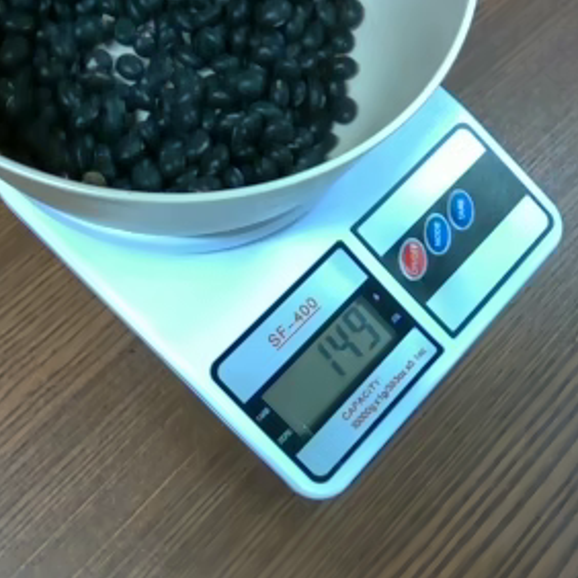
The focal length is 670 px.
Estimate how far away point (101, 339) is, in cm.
24.3
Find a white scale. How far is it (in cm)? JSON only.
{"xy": [310, 324], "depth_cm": 23.5}
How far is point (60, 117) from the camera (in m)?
0.206
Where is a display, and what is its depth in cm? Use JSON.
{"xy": [339, 357], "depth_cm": 23.6}
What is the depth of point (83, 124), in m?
0.204
